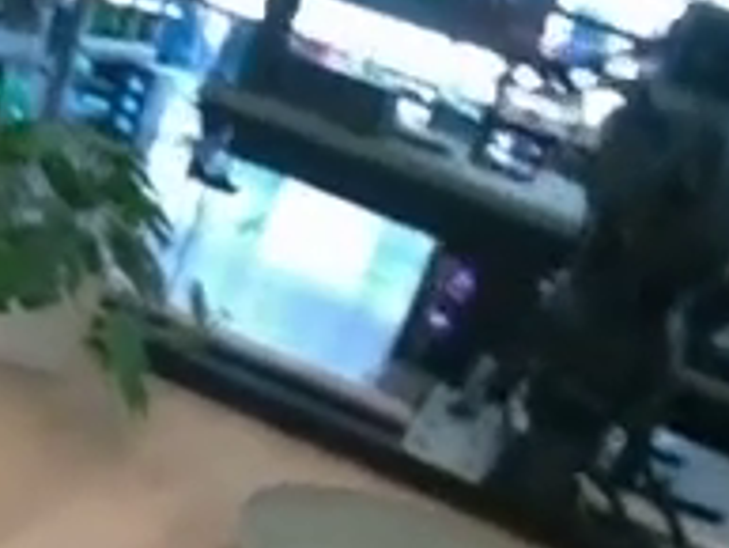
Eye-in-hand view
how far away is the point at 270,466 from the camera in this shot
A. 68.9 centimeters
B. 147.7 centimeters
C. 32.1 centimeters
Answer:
A
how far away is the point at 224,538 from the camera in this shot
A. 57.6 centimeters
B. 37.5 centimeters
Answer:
A
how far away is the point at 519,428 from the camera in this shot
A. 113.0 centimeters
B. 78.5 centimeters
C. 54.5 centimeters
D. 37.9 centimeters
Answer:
B
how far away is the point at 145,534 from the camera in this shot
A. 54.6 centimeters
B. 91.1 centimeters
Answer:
A
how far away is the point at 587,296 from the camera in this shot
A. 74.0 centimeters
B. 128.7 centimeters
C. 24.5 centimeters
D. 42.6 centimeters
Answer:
A
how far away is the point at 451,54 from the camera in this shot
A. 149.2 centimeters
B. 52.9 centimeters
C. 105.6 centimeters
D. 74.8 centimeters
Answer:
A
